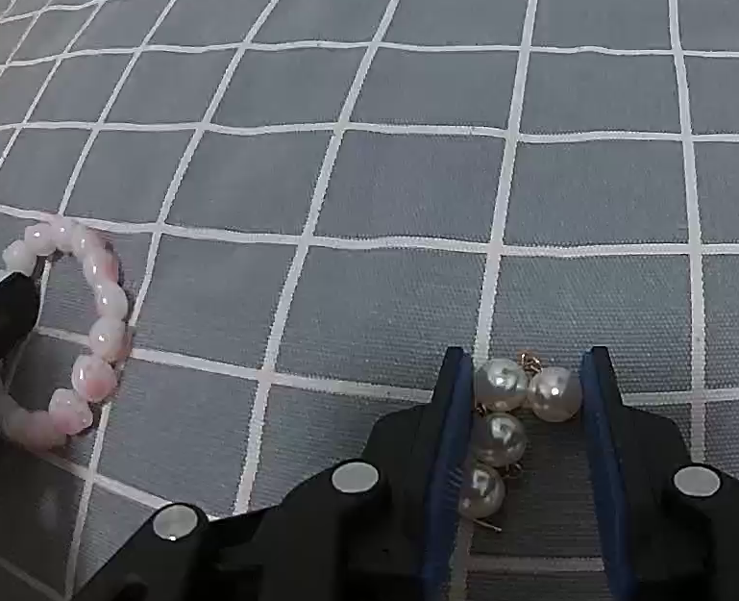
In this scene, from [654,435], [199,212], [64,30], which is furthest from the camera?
[64,30]

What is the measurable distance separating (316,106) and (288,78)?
0.018 m

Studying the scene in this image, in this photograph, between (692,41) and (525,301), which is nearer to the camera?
(525,301)

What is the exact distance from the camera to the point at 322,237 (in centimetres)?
15.4

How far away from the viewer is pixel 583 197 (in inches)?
5.56

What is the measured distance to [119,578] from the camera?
64 millimetres

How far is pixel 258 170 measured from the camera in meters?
0.169

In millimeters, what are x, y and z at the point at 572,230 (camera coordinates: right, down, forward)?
(49, -17, 138)

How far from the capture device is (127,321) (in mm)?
158

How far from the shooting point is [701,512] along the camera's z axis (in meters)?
0.063

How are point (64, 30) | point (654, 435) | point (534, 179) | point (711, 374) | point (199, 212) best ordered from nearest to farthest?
point (654, 435), point (711, 374), point (534, 179), point (199, 212), point (64, 30)

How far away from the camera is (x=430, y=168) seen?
0.510 ft

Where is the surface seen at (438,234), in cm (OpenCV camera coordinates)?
(1.7, -1.7, 14.7)

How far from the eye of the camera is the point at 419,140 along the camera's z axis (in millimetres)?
160

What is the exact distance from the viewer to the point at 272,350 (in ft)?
0.471

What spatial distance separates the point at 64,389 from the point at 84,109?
0.109 m

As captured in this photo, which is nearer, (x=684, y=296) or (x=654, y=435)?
(x=654, y=435)

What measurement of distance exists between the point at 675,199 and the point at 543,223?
36mm

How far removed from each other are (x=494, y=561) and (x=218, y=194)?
0.121m

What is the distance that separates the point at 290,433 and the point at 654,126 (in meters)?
0.125

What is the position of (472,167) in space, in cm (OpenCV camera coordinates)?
(2.7, -3.5, 15.3)

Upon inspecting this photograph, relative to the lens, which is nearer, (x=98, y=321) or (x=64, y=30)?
(x=98, y=321)

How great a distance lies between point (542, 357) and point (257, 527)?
0.075 meters
